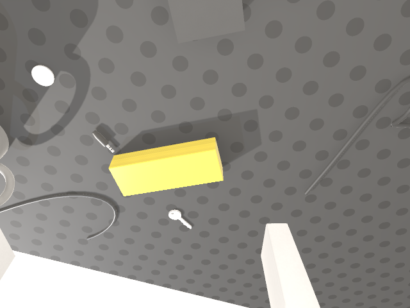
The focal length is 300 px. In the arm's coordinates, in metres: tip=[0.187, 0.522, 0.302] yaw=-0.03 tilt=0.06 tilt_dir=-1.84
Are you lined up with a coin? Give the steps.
Coin: at (43, 75)
Going straight down, the gripper lands at: (181, 42)
Error right in the picture ~ -0.155 m
Error up in the picture ~ -0.035 m
Picture right, in the arm's axes = (cos(yaw), sin(yaw)) = (cos(-0.03), sin(-0.03)) = (1.000, -0.030)
Picture up, in the arm's axes = (-sin(yaw), cos(yaw)) = (0.030, 1.000)
Move = error right * picture right + error up * picture up = -0.155 * (1.000, -0.030) + (-0.035) * (0.030, 1.000) = (-0.156, -0.030) m
Goal = tip + move = (0.187, 0.522) + (-0.156, -0.030) = (0.031, 0.492) m
Distance to move = sqrt((-0.156)**2 + (-0.030)**2) = 0.159 m
Lined up (within 0.02 m)? 0.159 >= 0.02, so no
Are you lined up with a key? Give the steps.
Key: at (178, 216)
Going straight down, the gripper lands at: (181, 42)
Error right in the picture ~ -0.018 m
Error up in the picture ~ -0.266 m
Picture right, in the arm's axes = (cos(yaw), sin(yaw)) = (cos(-0.03), sin(-0.03)) = (1.000, -0.030)
Picture up, in the arm's axes = (-sin(yaw), cos(yaw)) = (0.030, 1.000)
Move = error right * picture right + error up * picture up = -0.018 * (1.000, -0.030) + (-0.266) * (0.030, 1.000) = (-0.026, -0.265) m
Goal = tip + move = (0.187, 0.522) + (-0.026, -0.265) = (0.161, 0.257) m
Distance to move = sqrt((-0.026)**2 + (-0.265)**2) = 0.266 m
Lined up (within 0.02 m)? 0.266 >= 0.02, so no
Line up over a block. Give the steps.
Block: at (168, 167)
Going straight down, the gripper lands at: (181, 42)
Error right in the picture ~ -0.022 m
Error up in the picture ~ -0.145 m
Picture right, in the arm's axes = (cos(yaw), sin(yaw)) = (cos(-0.03), sin(-0.03)) = (1.000, -0.030)
Picture up, in the arm's axes = (-sin(yaw), cos(yaw)) = (0.030, 1.000)
Move = error right * picture right + error up * picture up = -0.022 * (1.000, -0.030) + (-0.145) * (0.030, 1.000) = (-0.026, -0.144) m
Goal = tip + move = (0.187, 0.522) + (-0.026, -0.144) = (0.161, 0.378) m
Distance to move = sqrt((-0.026)**2 + (-0.144)**2) = 0.146 m
Lined up before moving (within 0.02 m)? 0.146 >= 0.02, so no
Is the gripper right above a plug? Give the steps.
Plug: at (102, 140)
Going straight down, the gripper lands at: (181, 42)
Error right in the picture ~ -0.106 m
Error up in the picture ~ -0.118 m
Picture right, in the arm's axes = (cos(yaw), sin(yaw)) = (cos(-0.03), sin(-0.03)) = (1.000, -0.030)
Picture up, in the arm's axes = (-sin(yaw), cos(yaw)) = (0.030, 1.000)
Move = error right * picture right + error up * picture up = -0.106 * (1.000, -0.030) + (-0.118) * (0.030, 1.000) = (-0.110, -0.115) m
Goal = tip + move = (0.187, 0.522) + (-0.110, -0.115) = (0.077, 0.407) m
Distance to move = sqrt((-0.110)**2 + (-0.115)**2) = 0.159 m
Lined up (within 0.02 m)? 0.159 >= 0.02, so no
